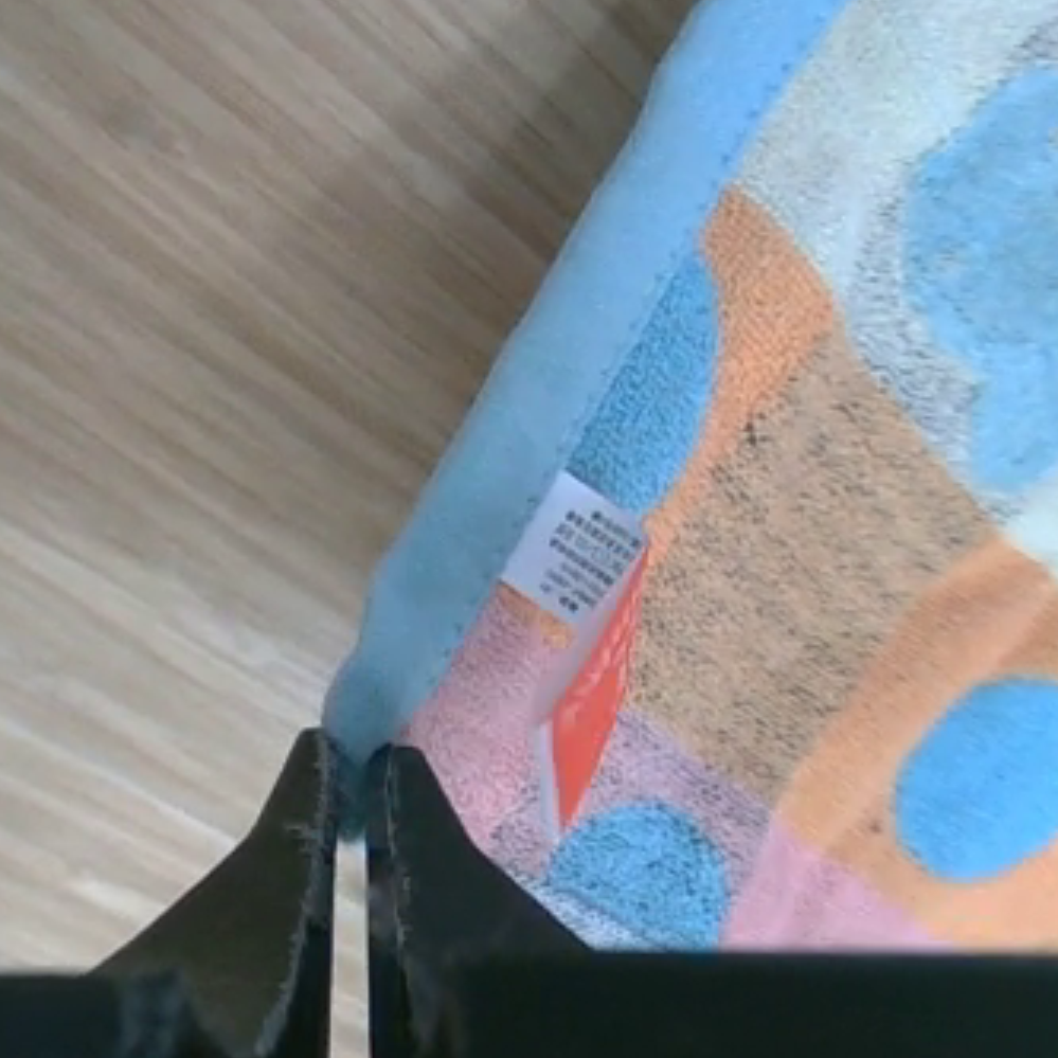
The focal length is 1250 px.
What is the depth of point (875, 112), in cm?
17.4
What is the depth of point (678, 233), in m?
0.173
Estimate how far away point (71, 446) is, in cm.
17.3
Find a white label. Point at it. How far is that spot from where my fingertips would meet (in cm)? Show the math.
Where the fingertips would meet: pixel (362, 770), depth ~ 14.9 cm
White label: pixel (583, 544), depth ~ 19.1 cm
Ahead = object depth - fingertip depth = 19.1 - 14.9 = 4.2 cm
Right of the fingertips ~ 3.3 cm
Down from the fingertips ~ -2.9 cm
Total distance = sqrt(ahead**2 + right**2 + down**2) = sqrt(4.2**2 + 3.3**2 + (-2.9)**2) = 6.1 cm
